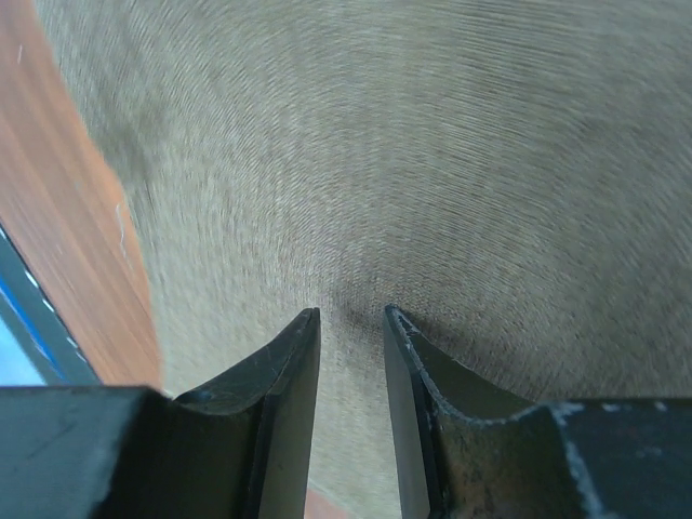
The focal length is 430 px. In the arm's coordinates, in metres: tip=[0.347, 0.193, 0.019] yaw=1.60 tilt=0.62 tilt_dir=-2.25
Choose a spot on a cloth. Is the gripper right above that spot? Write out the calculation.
Cloth: at (351, 316)
Where the gripper would land: (363, 303)
Gap right in the picture ≈ -0.005 m
Gap up in the picture ≈ -0.008 m
Picture right, in the arm's axes = (cos(yaw), sin(yaw)) = (cos(1.60), sin(1.60)) = (-0.029, 1.000)
Picture up, in the arm's axes = (-sin(yaw), cos(yaw)) = (-1.000, -0.029)
Move = gap right × picture right + gap up × picture up = -0.005 × (-0.029, 1.000) + (-0.008) × (-1.000, -0.029) = (0.008, -0.005) m
Target = tip + move = (0.347, 0.193) + (0.008, -0.005) = (0.355, 0.188) m
Length of the move = √(0.008² + (-0.005)²) = 0.009 m
Lined up (within 0.02 m)? 0.009 < 0.02, so yes
